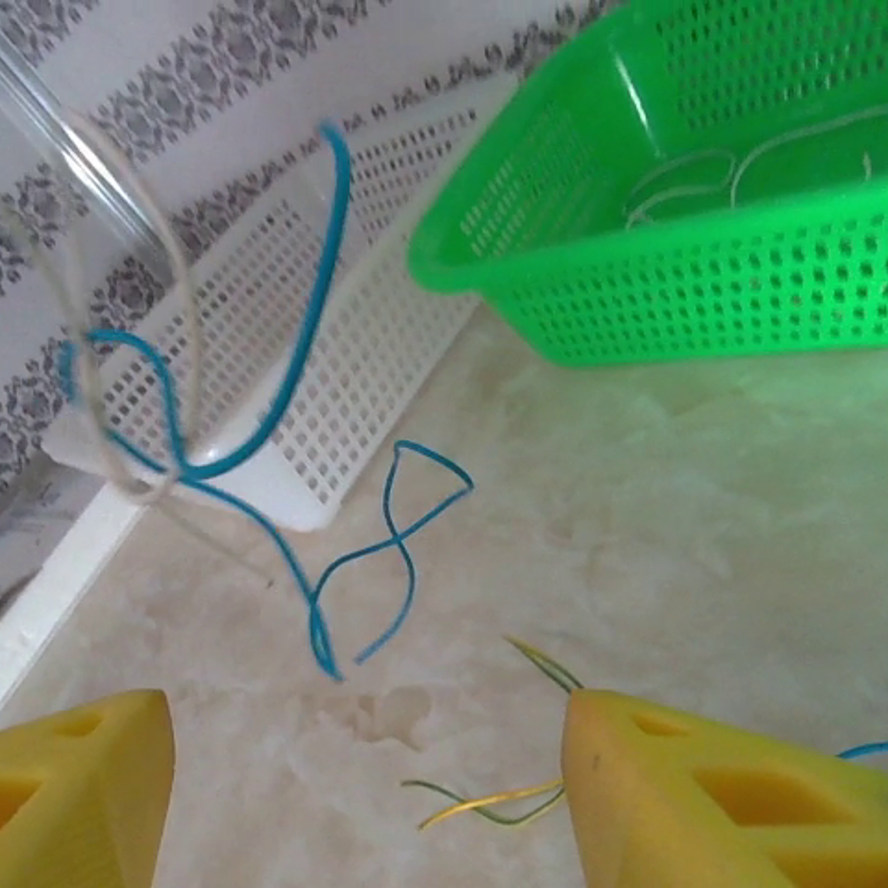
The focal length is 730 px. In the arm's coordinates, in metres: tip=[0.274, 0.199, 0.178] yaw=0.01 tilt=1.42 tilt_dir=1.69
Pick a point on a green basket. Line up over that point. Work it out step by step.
Green basket: at (864, 213)
Spot straight below the gripper: below the image
Offset right in the image ≈ 0.130 m
Offset up in the image ≈ 0.158 m
Image right, in the arm's axes = (cos(yaw), sin(yaw)) = (cos(0.01), sin(0.01)) = (1.000, 0.010)
Image up, in the arm's axes = (-sin(yaw), cos(yaw)) = (-0.010, 1.000)
Move = offset right × image right + offset up × image up = 0.130 × (1.000, 0.010) + 0.158 × (-0.010, 1.000) = (0.128, 0.159) m
Target = tip + move = (0.274, 0.199) + (0.128, 0.159) = (0.402, 0.358) m
Distance to move = √(0.128² + 0.159²) = 0.204 m
Lined up before the move (within 0.02 m)? 0.204 ≥ 0.02, so no
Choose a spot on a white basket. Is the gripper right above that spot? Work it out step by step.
White basket: at (387, 332)
Spot straight below the gripper: below the image
Offset right in the image ≈ -0.051 m
Offset up in the image ≈ 0.326 m
Image right, in the arm's axes = (cos(yaw), sin(yaw)) = (cos(0.01), sin(0.01)) = (1.000, 0.010)
Image up, in the arm's axes = (-sin(yaw), cos(yaw)) = (-0.010, 1.000)
Move = offset right × image right + offset up × image up = -0.051 × (1.000, 0.010) + 0.326 × (-0.010, 1.000) = (-0.054, 0.325) m
Target = tip + move = (0.274, 0.199) + (-0.054, 0.325) = (0.220, 0.524) m
Distance to move = √((-0.054)² + 0.325²) = 0.329 m
Lined up (within 0.02 m)? 0.329 ≥ 0.02, so no
